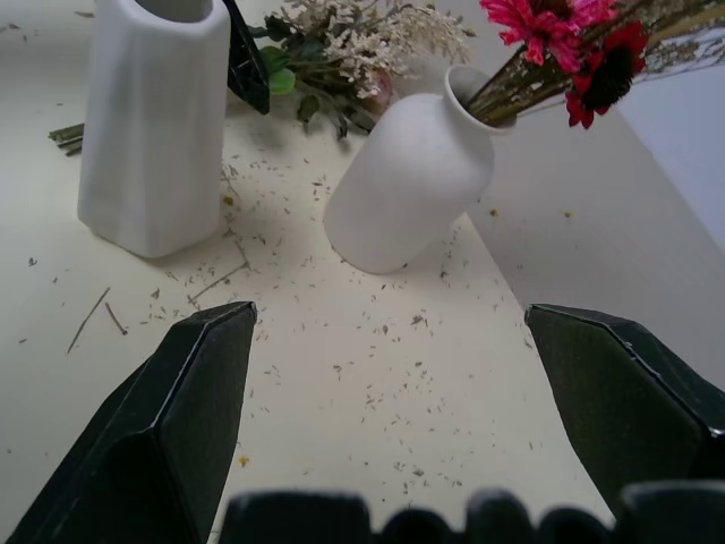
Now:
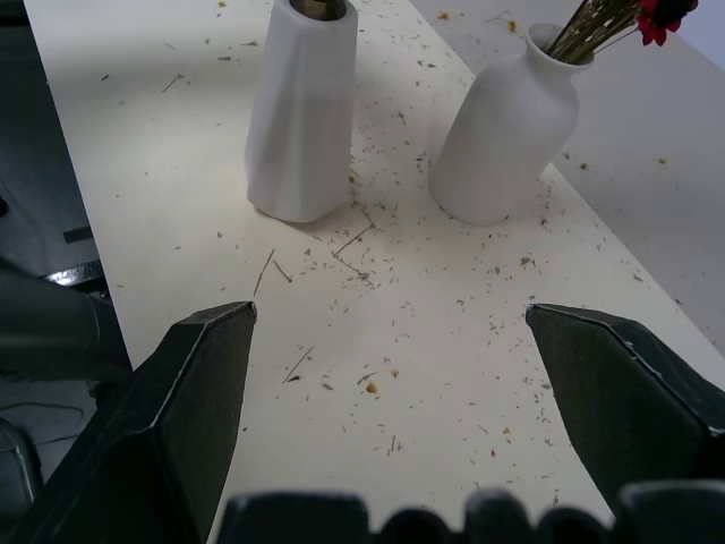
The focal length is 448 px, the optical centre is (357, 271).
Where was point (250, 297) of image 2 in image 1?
[63, 353]
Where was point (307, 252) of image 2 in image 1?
[155, 294]
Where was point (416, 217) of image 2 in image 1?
[302, 256]
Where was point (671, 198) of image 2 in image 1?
[570, 257]
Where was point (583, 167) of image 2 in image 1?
[493, 213]
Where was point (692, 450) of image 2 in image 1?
on the gripper
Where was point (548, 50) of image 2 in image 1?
[469, 101]
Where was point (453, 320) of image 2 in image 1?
[326, 390]
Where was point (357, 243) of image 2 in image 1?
[223, 285]
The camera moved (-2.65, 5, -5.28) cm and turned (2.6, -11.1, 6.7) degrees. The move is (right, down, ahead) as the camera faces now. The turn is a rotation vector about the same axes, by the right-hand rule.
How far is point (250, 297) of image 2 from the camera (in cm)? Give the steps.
Same point in image 1: (63, 353)
Lens distortion: small
Without the rotation = (63, 353) rotated by (-2.6, 11.1, -6.7) degrees = (183, 391)
Disparity in y = 391 − 297 = 94 px
Pixels from centre = 391 − 271 = 120 px
Depth = (focal length × move down − pixels from centre × move ahead) ÷ disparity = (448 × 5 − 120 × (-5.28)) ÷ 94 = (2240 − (-633.6)) ÷ 94 = 2873.6 ÷ 94 = 30.6 cm
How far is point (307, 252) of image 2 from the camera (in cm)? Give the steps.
Same point in image 1: (155, 294)
Lens distortion: small
Without the rotation = (155, 294) rotated by (-2.6, 11.1, -6.7) degrees = (256, 330)
Disparity in y = 330 − 252 = 78 px
Pixels from centre = 330 − 271 = 59 px
Depth = (focal length × move down − pixels from centre × move ahead) ÷ disparity = (448 × 5 − 59 × (-5.28)) ÷ 78 = (2240 − (-311.52)) ÷ 78 = 2551.52 ÷ 78 = 32.7 cm
